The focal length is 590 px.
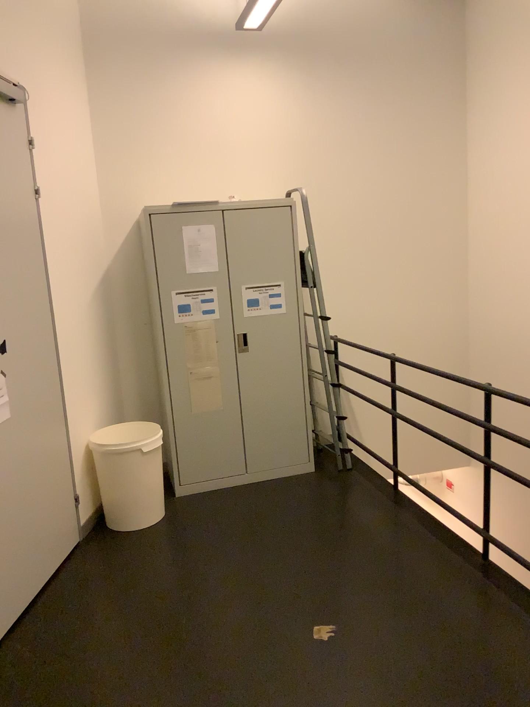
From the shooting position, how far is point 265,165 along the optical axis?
14.2 feet

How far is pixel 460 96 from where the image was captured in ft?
15.2

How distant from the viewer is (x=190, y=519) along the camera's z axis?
357cm

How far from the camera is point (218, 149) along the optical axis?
4223mm

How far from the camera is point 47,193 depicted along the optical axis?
10.5 feet

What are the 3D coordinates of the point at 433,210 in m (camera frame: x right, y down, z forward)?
(1.37, -1.09, 4.72)

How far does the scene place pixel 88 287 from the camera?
3748 millimetres

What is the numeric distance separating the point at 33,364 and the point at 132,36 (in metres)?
2.44

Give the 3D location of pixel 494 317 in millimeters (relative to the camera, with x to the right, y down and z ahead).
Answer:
(1798, -219, 4578)

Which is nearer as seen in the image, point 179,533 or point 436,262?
point 179,533

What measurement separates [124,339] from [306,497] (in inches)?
65.9

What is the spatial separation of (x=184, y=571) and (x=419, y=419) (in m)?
1.59

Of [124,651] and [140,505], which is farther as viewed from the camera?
[140,505]

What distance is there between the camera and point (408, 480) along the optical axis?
3.58 meters

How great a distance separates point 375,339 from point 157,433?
2038 mm

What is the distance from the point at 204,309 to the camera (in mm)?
3812

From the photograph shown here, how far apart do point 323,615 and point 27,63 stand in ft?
10.0

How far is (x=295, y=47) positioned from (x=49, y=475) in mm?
3364

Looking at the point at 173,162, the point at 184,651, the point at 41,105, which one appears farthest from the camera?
the point at 173,162

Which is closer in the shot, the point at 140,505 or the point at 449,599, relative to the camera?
the point at 449,599

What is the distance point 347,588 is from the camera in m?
2.72

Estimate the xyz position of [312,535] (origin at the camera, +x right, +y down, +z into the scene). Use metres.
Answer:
(0.27, 1.05, 3.25)

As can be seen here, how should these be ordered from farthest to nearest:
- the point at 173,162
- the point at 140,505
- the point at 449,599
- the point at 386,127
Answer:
the point at 386,127 > the point at 173,162 > the point at 140,505 > the point at 449,599
